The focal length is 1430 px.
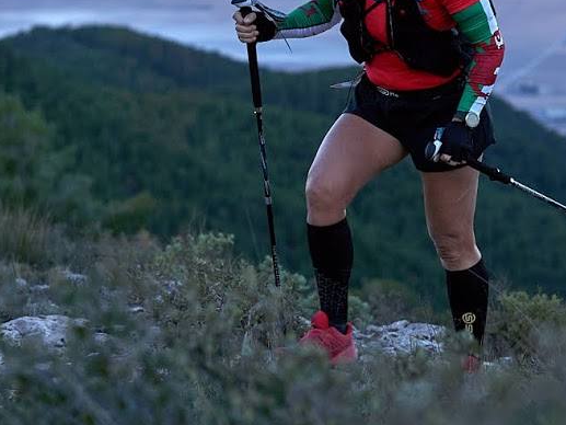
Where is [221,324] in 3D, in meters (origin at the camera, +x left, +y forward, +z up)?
(0.14, 3.44, -0.27)

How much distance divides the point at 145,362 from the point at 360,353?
2017 millimetres

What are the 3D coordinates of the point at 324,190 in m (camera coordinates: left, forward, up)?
(-0.15, 5.02, 0.08)

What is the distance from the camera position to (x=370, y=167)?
508 cm

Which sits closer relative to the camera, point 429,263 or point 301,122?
point 429,263

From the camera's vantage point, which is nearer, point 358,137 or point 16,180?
point 358,137

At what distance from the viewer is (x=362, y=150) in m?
5.07

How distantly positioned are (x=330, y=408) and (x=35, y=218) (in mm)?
6683

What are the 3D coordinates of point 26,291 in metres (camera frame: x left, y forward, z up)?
(1.15, 6.58, -0.35)

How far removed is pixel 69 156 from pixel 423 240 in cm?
1122

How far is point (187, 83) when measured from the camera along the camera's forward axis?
5950cm

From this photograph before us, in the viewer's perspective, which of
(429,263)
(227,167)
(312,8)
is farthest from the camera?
(227,167)

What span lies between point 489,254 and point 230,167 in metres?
9.91

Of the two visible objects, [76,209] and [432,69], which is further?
[76,209]

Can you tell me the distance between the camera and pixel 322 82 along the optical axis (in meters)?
55.8

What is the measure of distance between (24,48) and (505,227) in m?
26.9

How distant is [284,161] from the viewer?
4150cm

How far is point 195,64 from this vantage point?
62694mm

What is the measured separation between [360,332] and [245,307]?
143cm

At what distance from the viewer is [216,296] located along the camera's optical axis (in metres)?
5.56

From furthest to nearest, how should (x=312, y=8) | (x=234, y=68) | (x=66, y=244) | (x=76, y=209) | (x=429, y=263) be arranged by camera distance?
(x=234, y=68) > (x=429, y=263) > (x=76, y=209) > (x=66, y=244) > (x=312, y=8)

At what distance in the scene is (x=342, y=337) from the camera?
5132 millimetres

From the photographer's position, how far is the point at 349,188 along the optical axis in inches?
199
